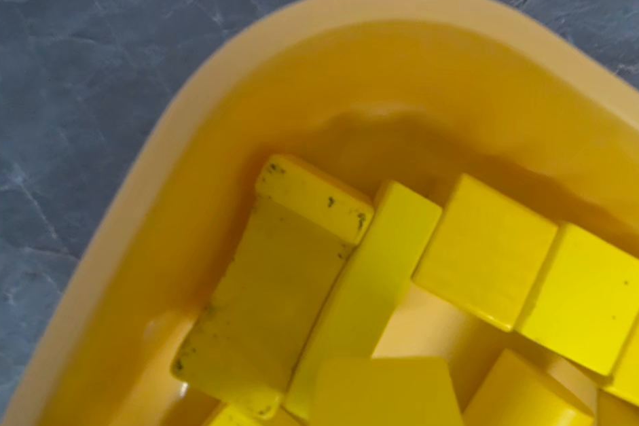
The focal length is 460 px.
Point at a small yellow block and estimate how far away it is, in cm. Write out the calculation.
Position in the image: (369, 289)
Opposite edges: (331, 291), (388, 319)
Span in pixels = sqrt((388 - 331)^2 + (319 - 291)^2) = 64 px
Physical span ≈ 1.6 cm
Distance = focal length * physical span / span in pixels = 460 * 1.6 / 64 = 11.5 cm
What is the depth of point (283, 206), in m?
0.114
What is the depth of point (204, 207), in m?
0.103
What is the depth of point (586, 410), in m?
0.131
